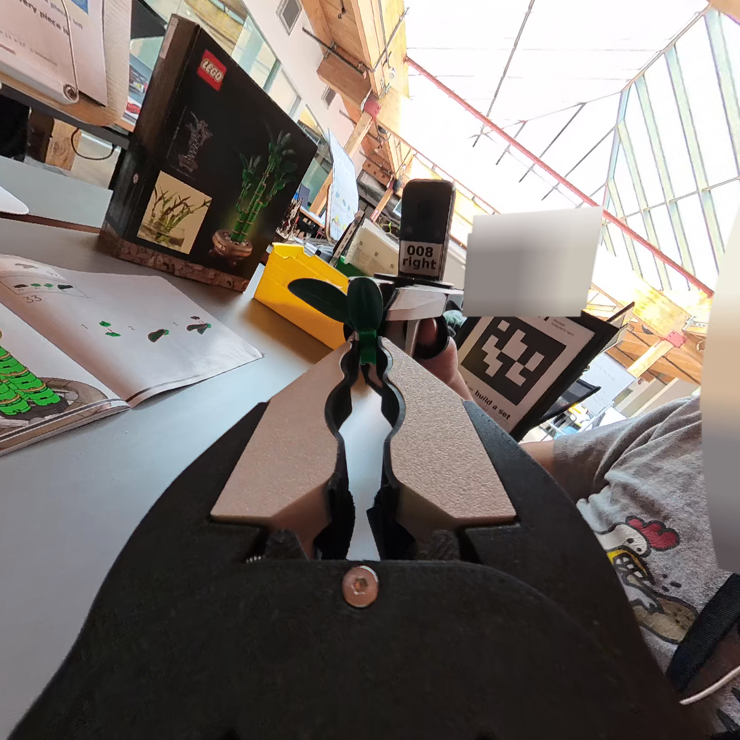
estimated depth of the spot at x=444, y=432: 3.3 inches.
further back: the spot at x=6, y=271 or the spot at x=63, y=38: The spot at x=63, y=38.
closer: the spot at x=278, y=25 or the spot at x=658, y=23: The spot at x=658, y=23.
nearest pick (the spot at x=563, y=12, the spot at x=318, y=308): The spot at x=318, y=308.
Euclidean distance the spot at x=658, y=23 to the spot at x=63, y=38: 261.5 inches.
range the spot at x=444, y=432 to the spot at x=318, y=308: 3.1 inches.
